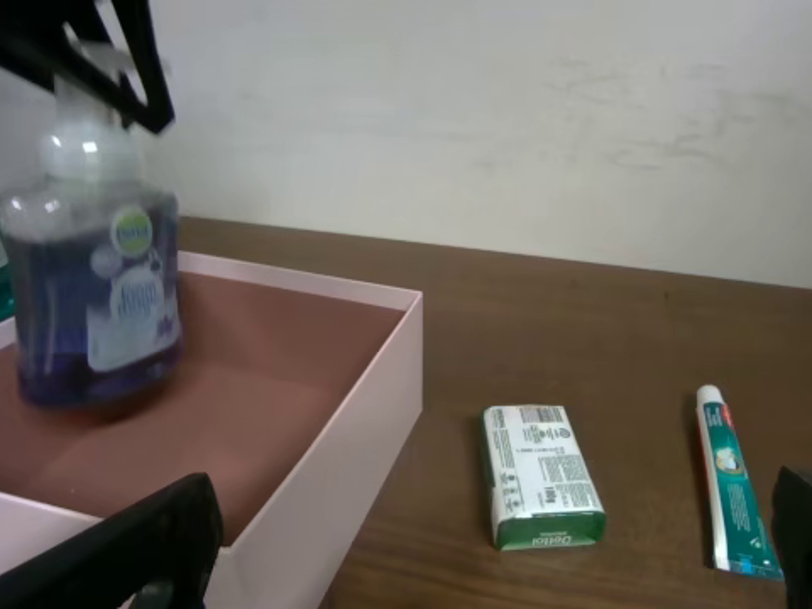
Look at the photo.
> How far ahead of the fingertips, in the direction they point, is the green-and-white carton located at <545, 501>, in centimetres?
14.1
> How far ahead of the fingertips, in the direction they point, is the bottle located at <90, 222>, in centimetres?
16.8
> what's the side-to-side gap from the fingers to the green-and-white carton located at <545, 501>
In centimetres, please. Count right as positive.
3.1
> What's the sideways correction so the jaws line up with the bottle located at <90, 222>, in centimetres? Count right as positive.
-18.0
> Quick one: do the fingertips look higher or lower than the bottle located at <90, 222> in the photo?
lower
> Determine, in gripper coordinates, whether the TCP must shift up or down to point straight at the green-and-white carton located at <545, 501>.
down
